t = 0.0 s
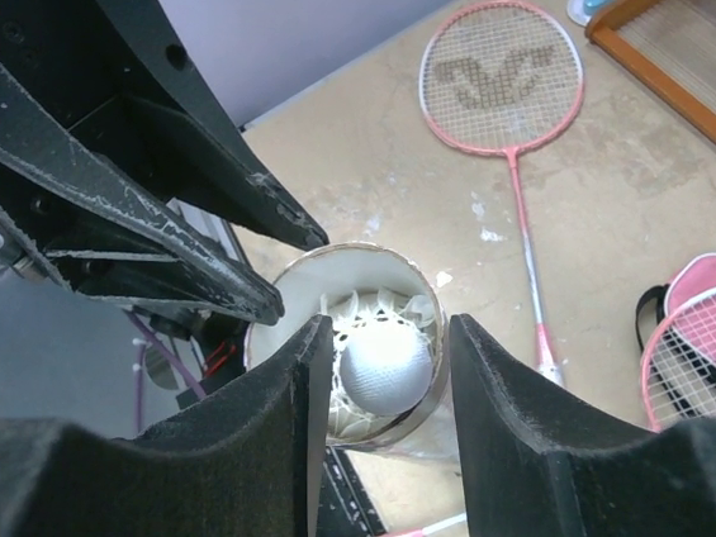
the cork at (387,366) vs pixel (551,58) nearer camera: The cork at (387,366).
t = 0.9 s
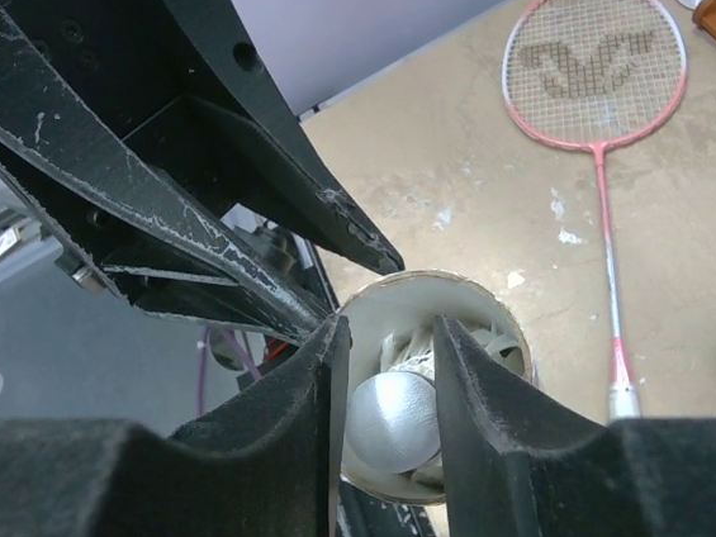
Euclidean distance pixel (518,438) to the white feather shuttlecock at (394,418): 7.8cm.
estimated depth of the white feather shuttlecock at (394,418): 14.2cm.
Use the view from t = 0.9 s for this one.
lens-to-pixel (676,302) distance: 49.0cm.
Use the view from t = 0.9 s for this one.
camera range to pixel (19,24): 13.8cm.
